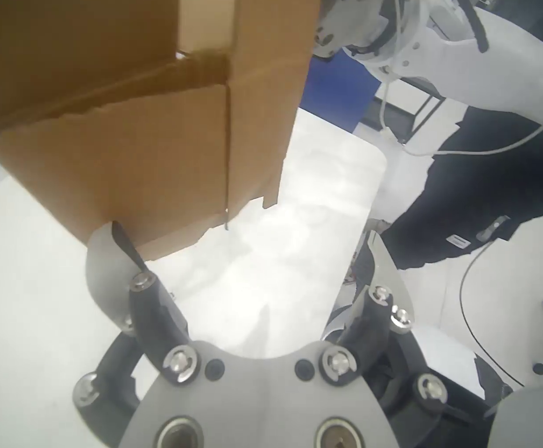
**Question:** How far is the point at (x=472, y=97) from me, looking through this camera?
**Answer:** About 24.4 centimetres from the camera.

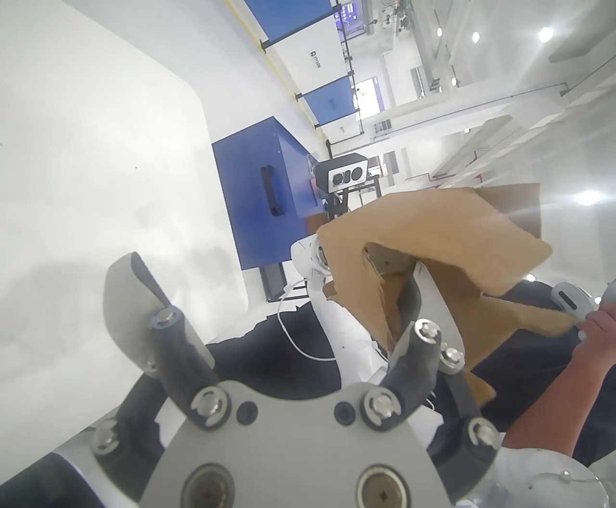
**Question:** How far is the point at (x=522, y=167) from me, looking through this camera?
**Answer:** About 497.5 centimetres from the camera.

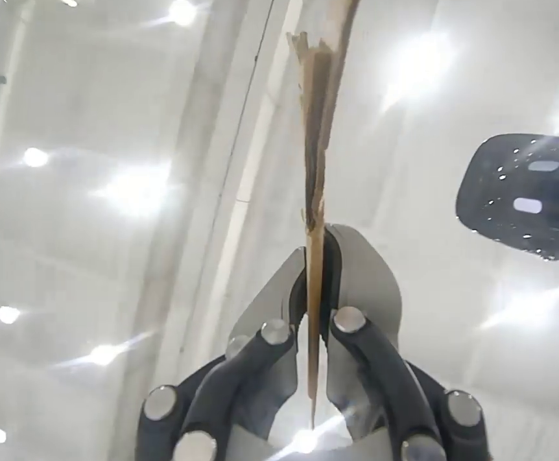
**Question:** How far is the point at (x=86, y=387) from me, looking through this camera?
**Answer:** About 409.1 centimetres from the camera.

